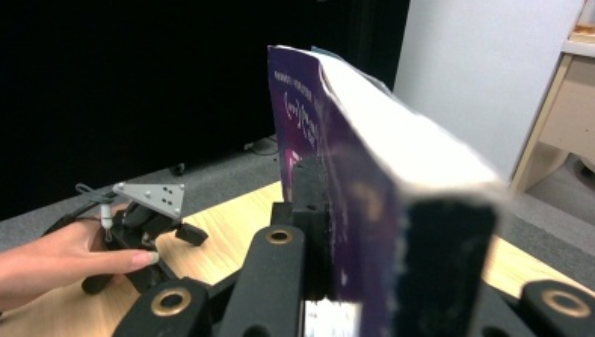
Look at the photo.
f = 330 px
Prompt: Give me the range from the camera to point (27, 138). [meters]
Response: The camera is 1.144 meters from point (27, 138).

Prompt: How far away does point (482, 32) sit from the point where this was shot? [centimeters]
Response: Roughly 133.0 centimeters.

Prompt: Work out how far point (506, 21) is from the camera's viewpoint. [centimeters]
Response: Point (506, 21) sits about 124.9 centimeters away.

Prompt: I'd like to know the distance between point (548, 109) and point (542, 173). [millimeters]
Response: Just about 453 millimeters.

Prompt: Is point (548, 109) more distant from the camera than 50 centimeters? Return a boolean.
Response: True

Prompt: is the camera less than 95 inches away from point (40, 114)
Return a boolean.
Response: True

